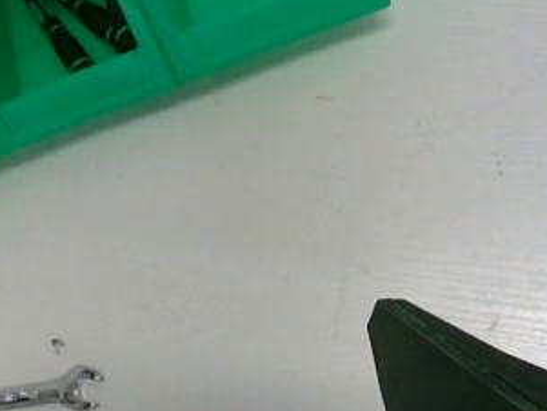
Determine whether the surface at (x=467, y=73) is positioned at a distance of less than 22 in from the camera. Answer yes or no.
Yes
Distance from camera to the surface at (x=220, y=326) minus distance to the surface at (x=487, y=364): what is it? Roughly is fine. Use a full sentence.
The surface at (x=220, y=326) is more remote from the camera than the surface at (x=487, y=364) by 11 in.
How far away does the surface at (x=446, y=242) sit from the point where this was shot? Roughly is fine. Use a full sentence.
The distance from the camera to the surface at (x=446, y=242) is 15 in.
